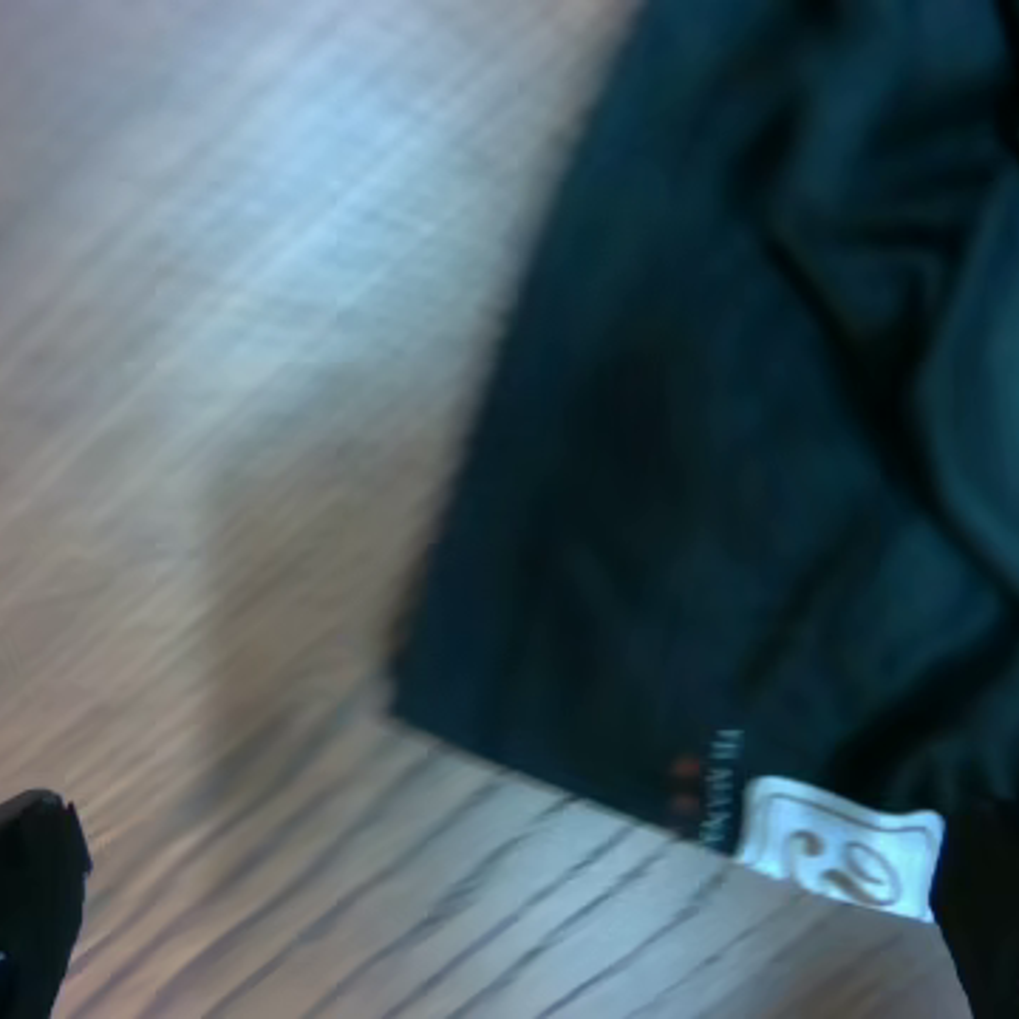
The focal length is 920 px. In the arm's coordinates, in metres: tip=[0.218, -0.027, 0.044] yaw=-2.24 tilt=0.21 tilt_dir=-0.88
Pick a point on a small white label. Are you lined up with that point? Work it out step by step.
Small white label: pixel (844, 839)
Where the gripper would land: (495, 640)
Error right in the image ≈ 0.061 m
Error up in the image ≈ -0.036 m
Image right, in the arm's axes = (cos(yaw), sin(yaw)) = (cos(-2.24), sin(-2.24)) = (-0.620, -0.784)
Image up, in the arm's axes = (-sin(yaw), cos(yaw)) = (0.784, -0.620)
Move = error right * image right + error up * image up = 0.061 * (-0.620, -0.784) + (-0.036) * (0.784, -0.620) = (-0.066, -0.026) m
New position = tip + move = (0.218, -0.027) + (-0.066, -0.026) = (0.152, -0.053) m
Length of the move = sqrt((-0.066)^2 + (-0.026)^2) = 0.071 m
Lined up (within 0.02 m)? 0.071 >= 0.02, so no
